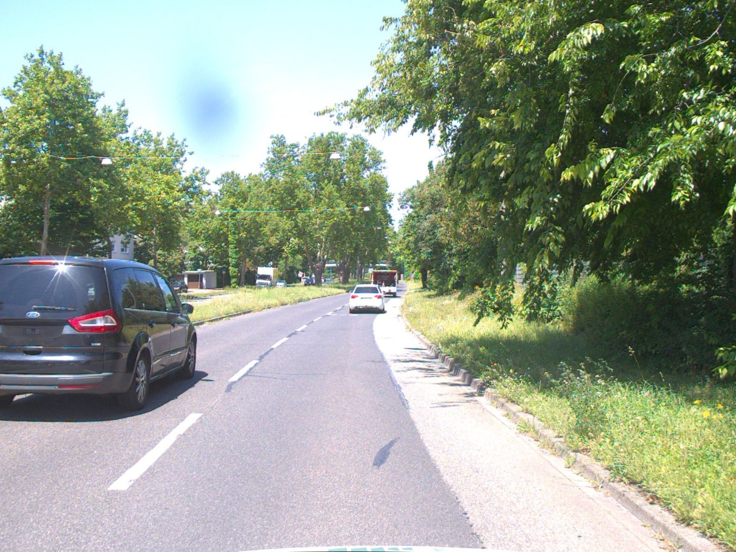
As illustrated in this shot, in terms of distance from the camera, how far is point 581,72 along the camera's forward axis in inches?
314

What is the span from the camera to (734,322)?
9399 millimetres

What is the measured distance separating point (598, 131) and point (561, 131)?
72 centimetres

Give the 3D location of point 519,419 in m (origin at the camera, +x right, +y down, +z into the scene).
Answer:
(1.70, 1.53, 8.38)

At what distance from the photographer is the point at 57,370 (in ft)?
23.0

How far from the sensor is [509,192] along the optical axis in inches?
400

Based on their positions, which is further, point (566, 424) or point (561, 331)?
point (561, 331)

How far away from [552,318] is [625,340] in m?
6.64

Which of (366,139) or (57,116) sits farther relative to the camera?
(57,116)

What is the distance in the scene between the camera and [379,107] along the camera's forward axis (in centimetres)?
1172

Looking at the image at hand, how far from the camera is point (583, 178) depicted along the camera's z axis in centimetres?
771

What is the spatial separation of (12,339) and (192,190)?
6027 centimetres

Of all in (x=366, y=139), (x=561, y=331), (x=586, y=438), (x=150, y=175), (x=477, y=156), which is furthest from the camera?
(x=150, y=175)

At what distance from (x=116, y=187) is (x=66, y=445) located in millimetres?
41173

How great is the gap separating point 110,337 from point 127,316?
730mm

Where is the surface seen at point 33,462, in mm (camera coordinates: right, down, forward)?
(-2799, 1493, 6149)

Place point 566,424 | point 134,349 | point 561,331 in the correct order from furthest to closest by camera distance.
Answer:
point 561,331
point 134,349
point 566,424

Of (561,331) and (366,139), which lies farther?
(561,331)

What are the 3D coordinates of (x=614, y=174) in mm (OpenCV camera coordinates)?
(2658, -1046, 8090)

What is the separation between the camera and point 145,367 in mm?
8790

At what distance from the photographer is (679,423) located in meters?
6.82

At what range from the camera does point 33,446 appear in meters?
6.70

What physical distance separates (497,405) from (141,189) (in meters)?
45.7
